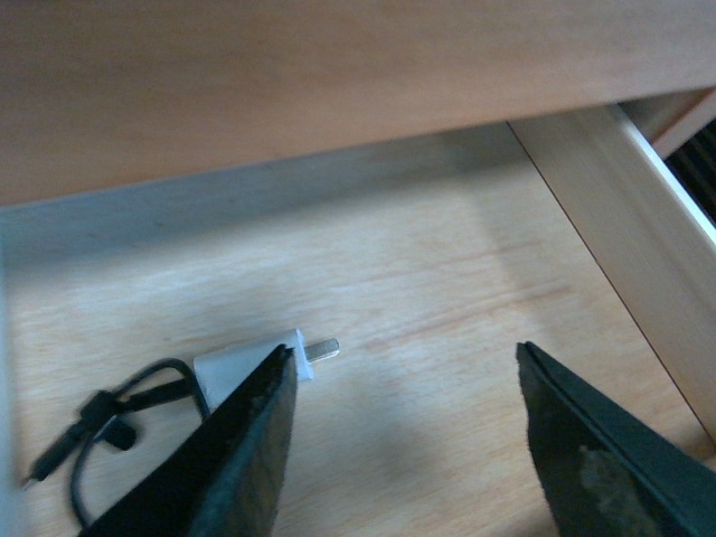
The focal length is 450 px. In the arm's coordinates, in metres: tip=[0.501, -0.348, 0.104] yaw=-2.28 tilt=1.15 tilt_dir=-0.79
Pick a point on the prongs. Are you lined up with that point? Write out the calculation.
Prongs: pixel (324, 348)
Spot straight below the gripper: (313, 483)
Offset right in the picture ≈ 0.000 m
Offset up in the picture ≈ 0.067 m
Picture right, in the arm's axes = (cos(yaw), sin(yaw)) = (cos(-2.28), sin(-2.28)) = (-0.651, -0.759)
Picture up, in the arm's axes = (-sin(yaw), cos(yaw)) = (0.759, -0.651)
Move = offset right · picture right + offset up · picture up = 0.000 · (-0.651, -0.759) + 0.067 · (0.759, -0.651) = (0.051, -0.044) m
Goal = tip + move = (0.501, -0.348) + (0.051, -0.044) = (0.552, -0.392) m
Distance to move = √(0.051² + (-0.044)²) = 0.067 m
Lined up (within 0.02 m)? 0.067 ≥ 0.02, so no
